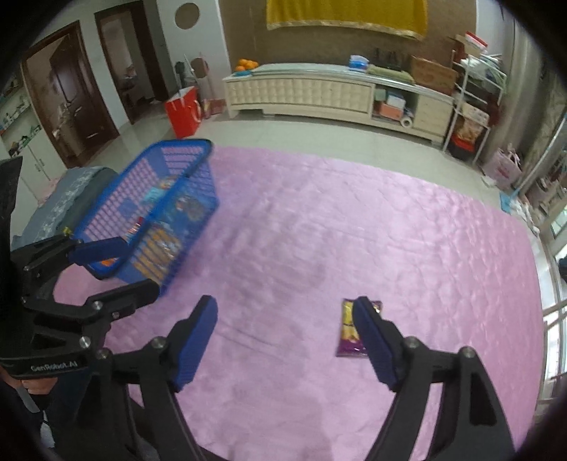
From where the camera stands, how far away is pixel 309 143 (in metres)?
1.28

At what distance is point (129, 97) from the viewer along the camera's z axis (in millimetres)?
2711

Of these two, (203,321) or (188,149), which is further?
(188,149)

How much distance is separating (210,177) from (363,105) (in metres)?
1.39

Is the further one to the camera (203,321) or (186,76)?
(186,76)

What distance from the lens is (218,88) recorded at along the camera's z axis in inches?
66.81

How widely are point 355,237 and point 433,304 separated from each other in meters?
0.17

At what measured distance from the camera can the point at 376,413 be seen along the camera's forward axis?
0.620ft

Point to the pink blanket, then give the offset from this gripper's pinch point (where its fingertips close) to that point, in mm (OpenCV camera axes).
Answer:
(355, 220), offset (120, -71, 228)

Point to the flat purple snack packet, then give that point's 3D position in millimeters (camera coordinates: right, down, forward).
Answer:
(346, 332), at (79, 117, 251)

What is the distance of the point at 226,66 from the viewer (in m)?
1.49

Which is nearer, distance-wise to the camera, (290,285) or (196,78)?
(290,285)

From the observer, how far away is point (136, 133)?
6.302 ft

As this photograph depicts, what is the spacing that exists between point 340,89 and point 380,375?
159.3 centimetres

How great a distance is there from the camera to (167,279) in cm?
30.1

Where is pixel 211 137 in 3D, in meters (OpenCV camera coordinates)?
(-0.558, -0.787, 1.462)

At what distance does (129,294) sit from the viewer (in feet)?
0.34

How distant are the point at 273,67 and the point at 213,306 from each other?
1737 mm

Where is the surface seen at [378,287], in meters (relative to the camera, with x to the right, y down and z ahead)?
(0.136, 0.067, 0.287)
